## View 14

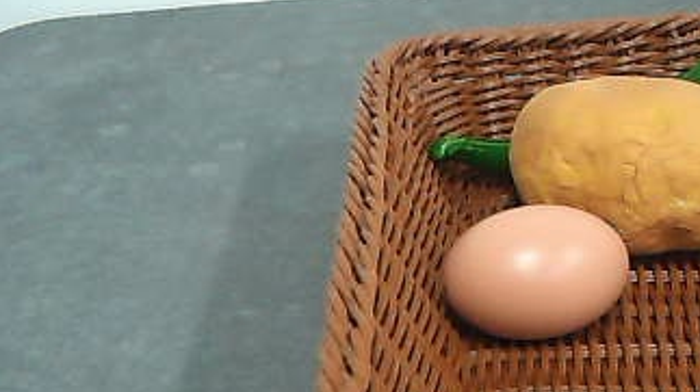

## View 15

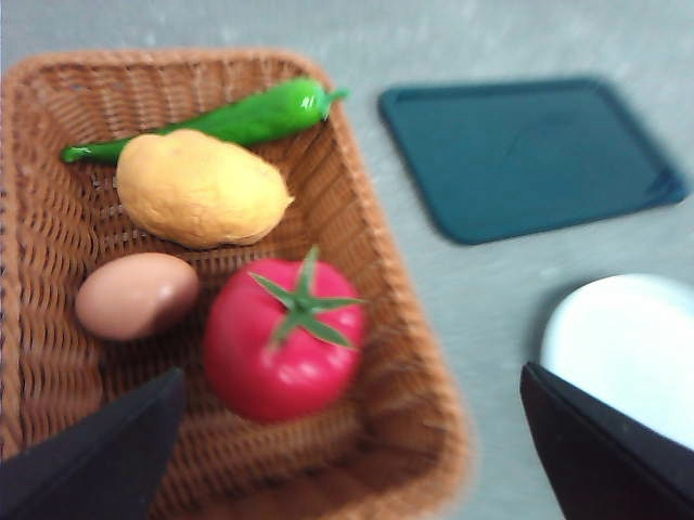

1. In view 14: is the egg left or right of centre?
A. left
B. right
B. right
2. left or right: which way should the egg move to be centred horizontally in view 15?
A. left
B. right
B. right
